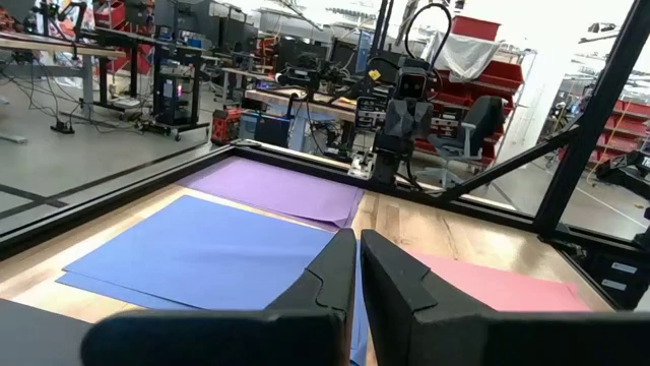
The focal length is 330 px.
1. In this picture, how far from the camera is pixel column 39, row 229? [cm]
About 36.9 centimetres.
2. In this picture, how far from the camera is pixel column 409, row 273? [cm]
About 7.2 centimetres.
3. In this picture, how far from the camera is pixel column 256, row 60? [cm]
About 384.2 centimetres.
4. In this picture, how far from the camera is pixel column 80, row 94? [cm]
About 402.4 centimetres.
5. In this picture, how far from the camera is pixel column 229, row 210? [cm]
About 53.3 centimetres.
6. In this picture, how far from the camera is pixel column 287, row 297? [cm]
About 6.1 centimetres.
